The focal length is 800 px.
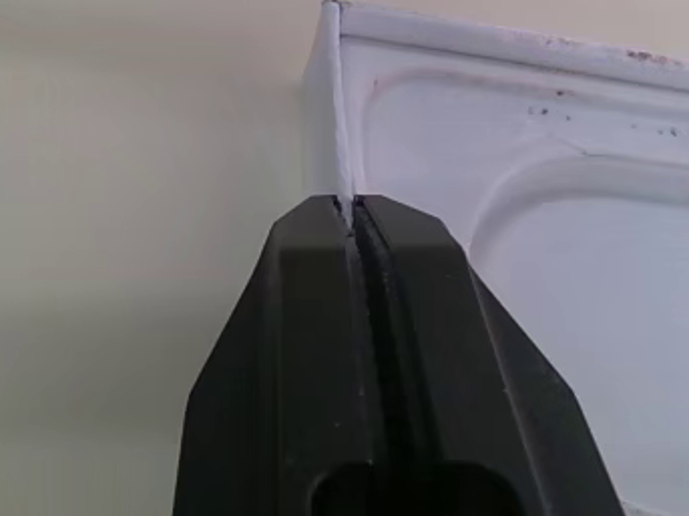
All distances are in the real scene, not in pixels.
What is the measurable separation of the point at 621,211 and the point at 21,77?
100 mm

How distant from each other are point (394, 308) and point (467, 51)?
6.4cm

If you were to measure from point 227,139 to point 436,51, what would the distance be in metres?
0.04

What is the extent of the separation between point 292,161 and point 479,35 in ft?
0.11

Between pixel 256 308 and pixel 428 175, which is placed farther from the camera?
pixel 428 175

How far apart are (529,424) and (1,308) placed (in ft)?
0.24

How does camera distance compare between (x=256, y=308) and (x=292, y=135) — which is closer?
(x=256, y=308)

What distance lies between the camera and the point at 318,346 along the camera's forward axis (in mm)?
67

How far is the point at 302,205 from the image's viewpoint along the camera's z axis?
9.1 cm

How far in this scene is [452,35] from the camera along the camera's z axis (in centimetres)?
12.1

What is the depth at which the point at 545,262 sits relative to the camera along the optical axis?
123 millimetres

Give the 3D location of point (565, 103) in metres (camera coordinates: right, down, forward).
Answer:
(0.035, -0.025, 0.129)

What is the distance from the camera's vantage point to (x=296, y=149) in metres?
0.12

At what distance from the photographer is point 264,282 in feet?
0.24

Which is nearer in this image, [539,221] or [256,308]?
[256,308]

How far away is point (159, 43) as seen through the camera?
0.13 metres

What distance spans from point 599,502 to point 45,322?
0.07 meters

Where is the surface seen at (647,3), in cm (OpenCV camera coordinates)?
(6.3, -5.4, 16.6)

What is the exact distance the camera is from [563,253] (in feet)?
0.41

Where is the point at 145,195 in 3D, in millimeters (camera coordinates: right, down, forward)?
(-30, -9, 118)

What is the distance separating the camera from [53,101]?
0.405 ft
